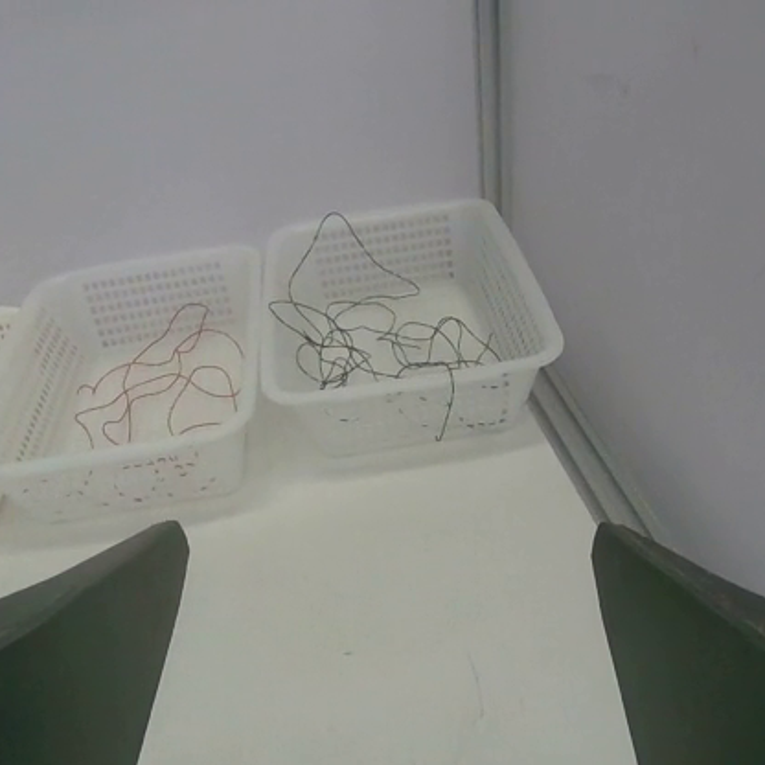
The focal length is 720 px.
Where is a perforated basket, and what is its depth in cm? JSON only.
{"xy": [453, 249], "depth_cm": 88.5}
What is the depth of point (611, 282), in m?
0.63
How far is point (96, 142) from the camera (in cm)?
75.4
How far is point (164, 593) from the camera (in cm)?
13.8
